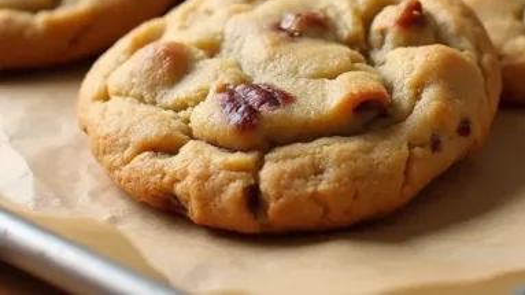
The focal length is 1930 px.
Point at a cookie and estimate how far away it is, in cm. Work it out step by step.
Location: (292, 98)
Endpoints: (82, 126), (498, 69)
Span in the image = sqrt((498 - 82)^2 + (126 - 69)^2) = 420 px
True span ≈ 8.4 cm
Distance = focal length * true span / span in the image = 1930 * 8.4 / 420 = 38.6 cm
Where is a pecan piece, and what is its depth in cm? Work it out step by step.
Location: (252, 103)
Endpoints: (224, 110), (292, 95)
Span in the image = sqrt((292 - 224)^2 + (110 - 95)^2) = 70 px
True span ≈ 1.4 cm
Distance = focal length * true span / span in the image = 1930 * 1.4 / 70 = 38.6 cm
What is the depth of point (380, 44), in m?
0.403
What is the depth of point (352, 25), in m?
0.405
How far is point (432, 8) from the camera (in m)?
0.411
